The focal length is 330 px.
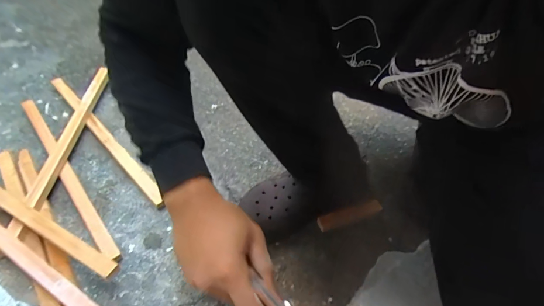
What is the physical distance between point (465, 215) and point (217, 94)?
70.2 centimetres

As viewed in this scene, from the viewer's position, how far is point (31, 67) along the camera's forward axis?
100.5 centimetres

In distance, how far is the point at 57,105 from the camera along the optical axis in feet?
2.85

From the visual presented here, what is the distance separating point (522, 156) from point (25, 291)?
2.380ft

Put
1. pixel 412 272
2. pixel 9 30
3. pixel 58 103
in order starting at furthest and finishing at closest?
pixel 9 30, pixel 58 103, pixel 412 272

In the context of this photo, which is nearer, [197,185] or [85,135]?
[197,185]

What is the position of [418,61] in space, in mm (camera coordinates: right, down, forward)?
(111, -69, 251)

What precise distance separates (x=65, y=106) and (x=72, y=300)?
22.25 inches

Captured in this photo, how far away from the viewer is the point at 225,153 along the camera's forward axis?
0.76 meters

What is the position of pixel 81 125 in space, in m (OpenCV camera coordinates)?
(-0.441, -0.063, 0.769)

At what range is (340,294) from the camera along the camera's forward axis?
54.4 centimetres

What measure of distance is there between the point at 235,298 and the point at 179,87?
0.26 meters

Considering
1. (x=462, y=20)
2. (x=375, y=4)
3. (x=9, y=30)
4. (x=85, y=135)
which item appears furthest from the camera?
(x=9, y=30)

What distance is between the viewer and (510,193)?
34.1 cm

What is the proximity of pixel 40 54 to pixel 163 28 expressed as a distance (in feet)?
2.98

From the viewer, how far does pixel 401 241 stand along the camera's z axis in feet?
1.95

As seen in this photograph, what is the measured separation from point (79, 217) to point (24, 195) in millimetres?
106

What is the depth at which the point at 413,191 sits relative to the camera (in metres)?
0.63

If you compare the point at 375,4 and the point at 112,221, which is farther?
the point at 112,221

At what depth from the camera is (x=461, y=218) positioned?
379 millimetres

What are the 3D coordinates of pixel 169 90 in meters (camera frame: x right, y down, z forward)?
(-0.127, -0.077, 0.414)

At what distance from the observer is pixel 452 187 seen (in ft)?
1.32
